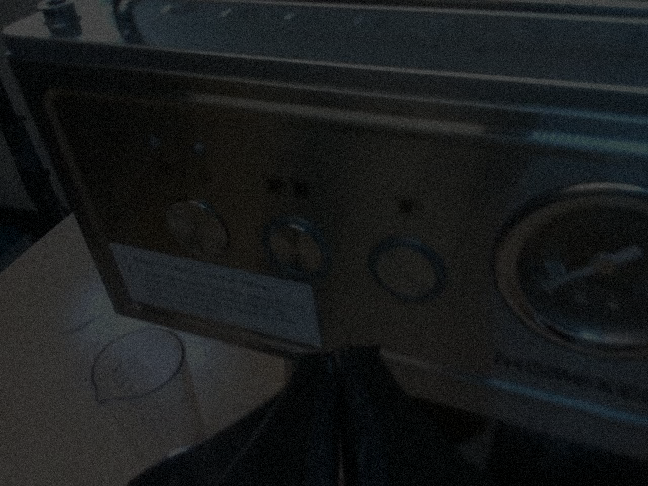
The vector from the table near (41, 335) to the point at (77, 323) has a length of 1.2 inches.
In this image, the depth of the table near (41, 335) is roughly 21.0 inches.
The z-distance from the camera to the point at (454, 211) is 5.5 inches.
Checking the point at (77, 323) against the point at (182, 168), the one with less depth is the point at (182, 168).
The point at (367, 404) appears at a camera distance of 3.6 inches.
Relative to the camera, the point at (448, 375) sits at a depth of 6.7 inches.
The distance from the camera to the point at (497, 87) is 4.8 inches.
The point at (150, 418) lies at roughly 13.6 inches from the camera.
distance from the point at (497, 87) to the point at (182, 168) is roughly 3.3 inches
